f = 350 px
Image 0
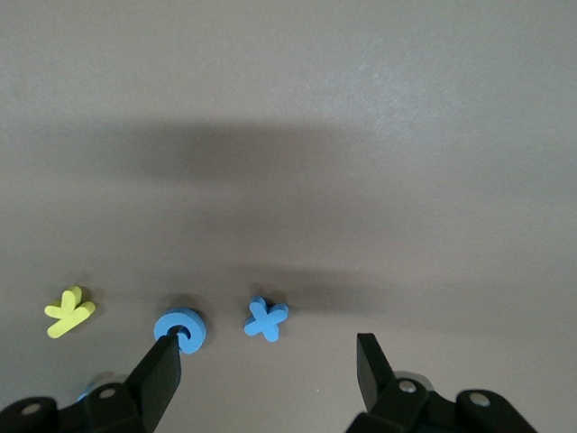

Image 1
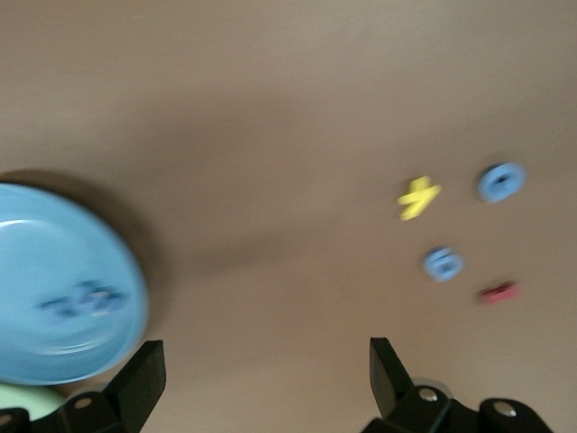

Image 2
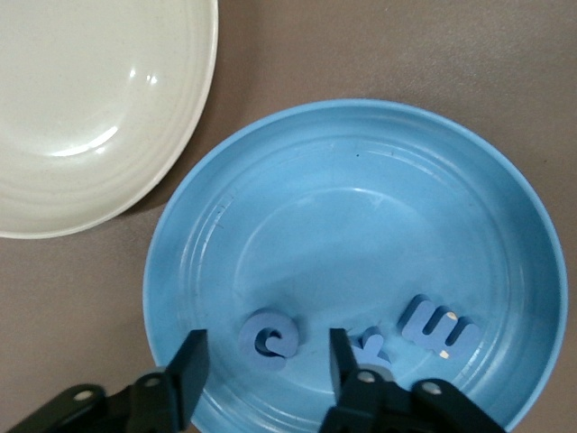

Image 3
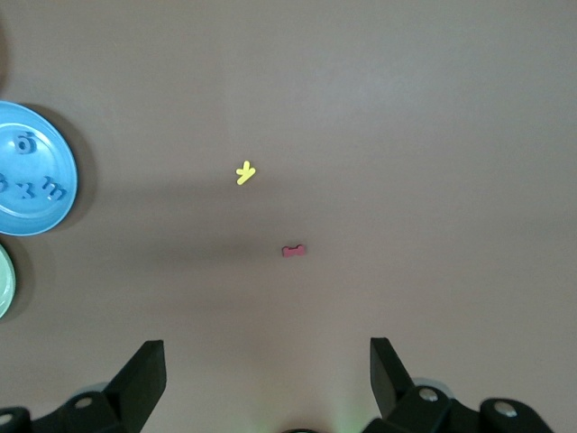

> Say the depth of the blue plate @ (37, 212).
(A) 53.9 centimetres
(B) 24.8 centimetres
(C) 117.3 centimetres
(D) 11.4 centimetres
(A)
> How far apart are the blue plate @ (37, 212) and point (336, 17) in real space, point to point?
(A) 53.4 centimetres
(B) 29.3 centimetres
(A)
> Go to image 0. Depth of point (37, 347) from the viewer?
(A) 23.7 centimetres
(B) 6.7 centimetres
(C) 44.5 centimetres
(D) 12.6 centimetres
(A)
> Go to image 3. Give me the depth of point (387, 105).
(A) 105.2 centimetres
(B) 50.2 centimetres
(B)
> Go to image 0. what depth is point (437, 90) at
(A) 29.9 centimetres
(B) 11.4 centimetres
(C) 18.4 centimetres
(C)
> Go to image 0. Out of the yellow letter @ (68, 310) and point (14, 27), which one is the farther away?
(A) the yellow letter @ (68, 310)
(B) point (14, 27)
(A)
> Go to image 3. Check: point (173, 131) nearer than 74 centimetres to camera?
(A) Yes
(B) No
(A)
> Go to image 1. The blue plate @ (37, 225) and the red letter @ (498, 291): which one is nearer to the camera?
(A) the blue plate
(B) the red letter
(A)
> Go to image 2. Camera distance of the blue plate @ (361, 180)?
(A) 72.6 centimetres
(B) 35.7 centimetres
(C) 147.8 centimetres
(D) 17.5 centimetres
(D)
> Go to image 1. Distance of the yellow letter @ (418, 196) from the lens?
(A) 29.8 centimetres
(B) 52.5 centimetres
(A)
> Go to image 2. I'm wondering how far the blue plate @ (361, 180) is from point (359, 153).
1.4 centimetres
